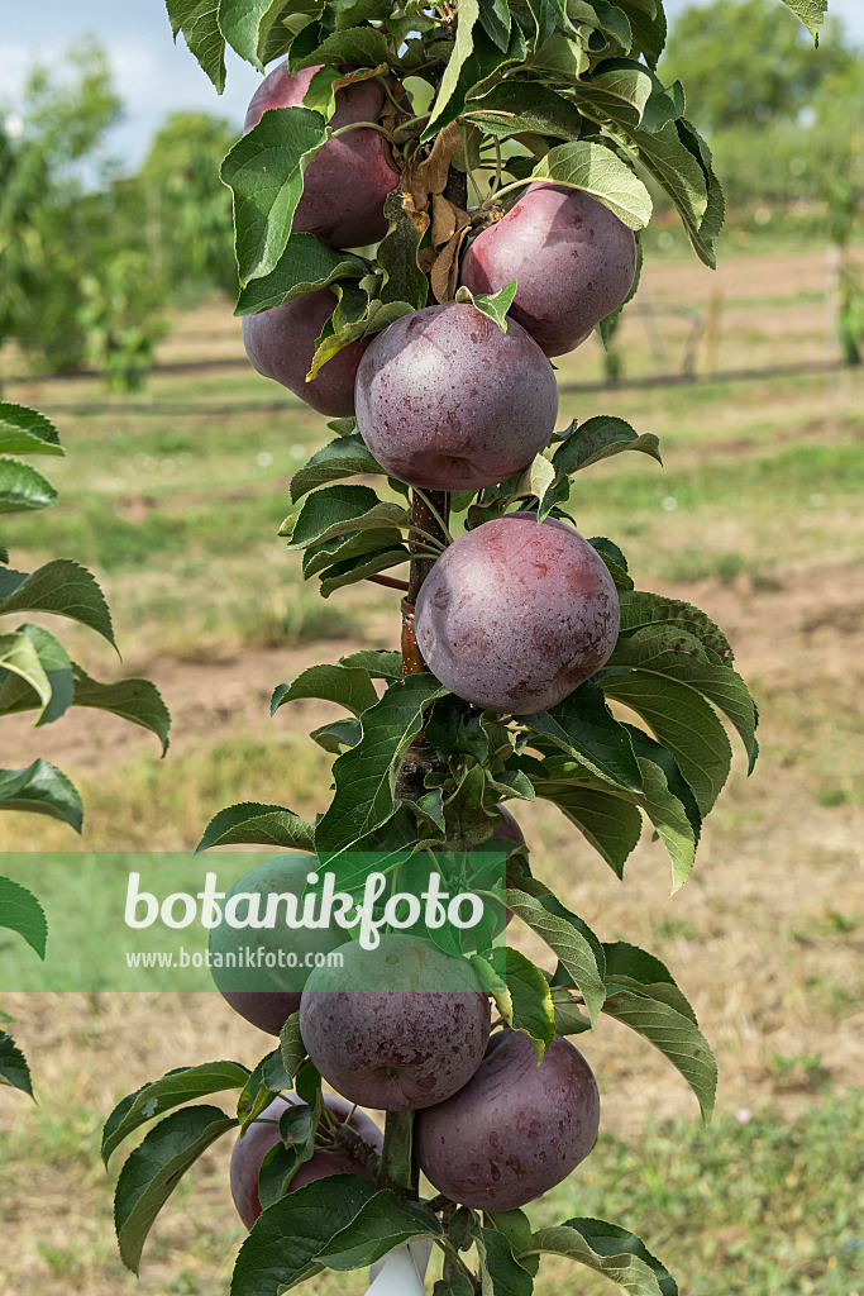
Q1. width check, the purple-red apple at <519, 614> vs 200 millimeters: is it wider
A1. No

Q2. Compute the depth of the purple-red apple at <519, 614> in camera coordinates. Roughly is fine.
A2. Depth: 708 millimeters.

